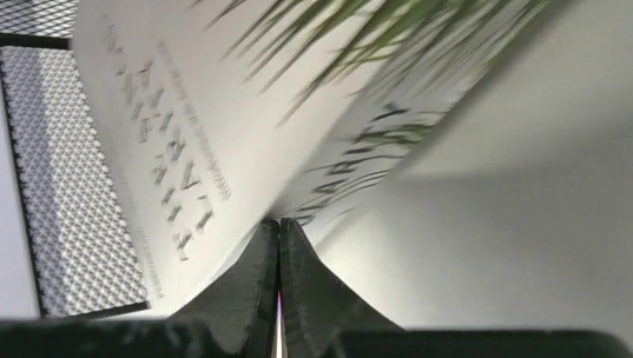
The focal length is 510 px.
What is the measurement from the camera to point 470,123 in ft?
0.48

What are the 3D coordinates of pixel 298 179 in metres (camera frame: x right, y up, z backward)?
(-0.005, 0.000, -0.132)

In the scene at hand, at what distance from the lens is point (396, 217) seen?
0.17 m

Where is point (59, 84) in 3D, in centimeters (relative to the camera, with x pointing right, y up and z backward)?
(-13.5, 5.0, -25.3)

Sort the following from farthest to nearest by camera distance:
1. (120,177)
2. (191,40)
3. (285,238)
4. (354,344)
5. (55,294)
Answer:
(120,177) → (55,294) → (191,40) → (285,238) → (354,344)

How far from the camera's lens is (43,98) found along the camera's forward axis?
0.24 metres

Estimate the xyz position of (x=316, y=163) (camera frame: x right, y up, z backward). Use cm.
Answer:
(-0.1, 0.4, -12.8)

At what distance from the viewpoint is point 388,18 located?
0.334 feet

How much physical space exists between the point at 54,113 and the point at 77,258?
0.268 ft

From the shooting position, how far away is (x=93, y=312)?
7.74 inches

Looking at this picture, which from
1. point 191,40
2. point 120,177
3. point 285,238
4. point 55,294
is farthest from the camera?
point 120,177

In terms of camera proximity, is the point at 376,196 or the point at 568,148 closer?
the point at 568,148

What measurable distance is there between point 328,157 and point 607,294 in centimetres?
7.3

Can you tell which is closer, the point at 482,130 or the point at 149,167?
the point at 482,130

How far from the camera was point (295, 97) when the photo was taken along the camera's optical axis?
0.12m

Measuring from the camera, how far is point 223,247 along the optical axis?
15.5 centimetres

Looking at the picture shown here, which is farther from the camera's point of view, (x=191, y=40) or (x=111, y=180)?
(x=111, y=180)

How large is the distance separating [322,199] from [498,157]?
0.05 m

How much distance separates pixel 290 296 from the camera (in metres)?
0.09

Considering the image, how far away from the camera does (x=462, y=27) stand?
108mm

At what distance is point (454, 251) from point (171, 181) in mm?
99

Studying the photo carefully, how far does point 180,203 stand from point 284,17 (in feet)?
0.27
